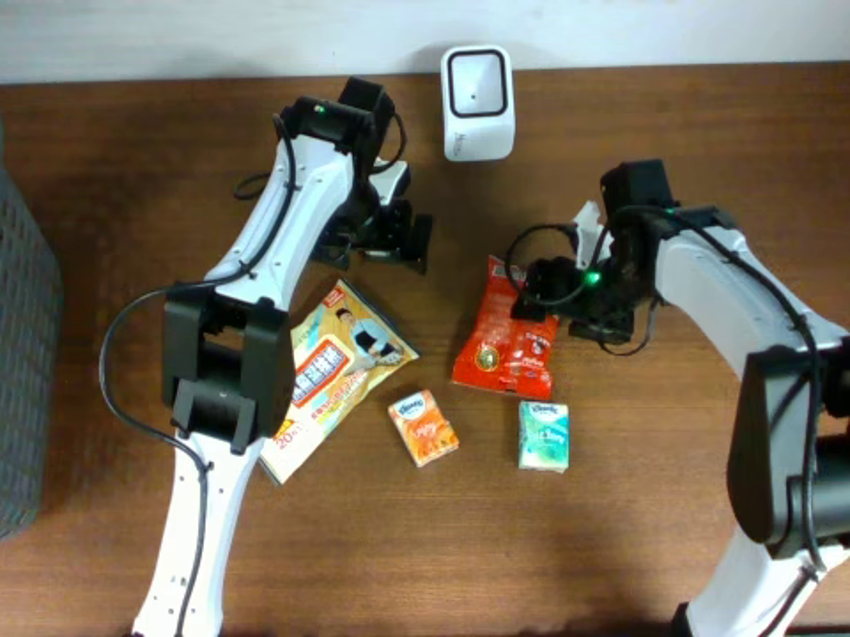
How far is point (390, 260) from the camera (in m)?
0.873
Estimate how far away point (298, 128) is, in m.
0.705
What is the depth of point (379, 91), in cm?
80.6
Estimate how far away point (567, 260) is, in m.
0.836
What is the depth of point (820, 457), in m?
0.501
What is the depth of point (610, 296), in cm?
78.8
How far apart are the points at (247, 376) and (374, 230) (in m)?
0.294
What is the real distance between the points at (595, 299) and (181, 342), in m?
0.409
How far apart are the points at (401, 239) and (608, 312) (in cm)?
22.7
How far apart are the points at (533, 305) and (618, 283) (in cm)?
9.7
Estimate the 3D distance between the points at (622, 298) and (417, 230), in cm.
23.4
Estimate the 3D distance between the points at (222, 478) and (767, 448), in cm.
40.0
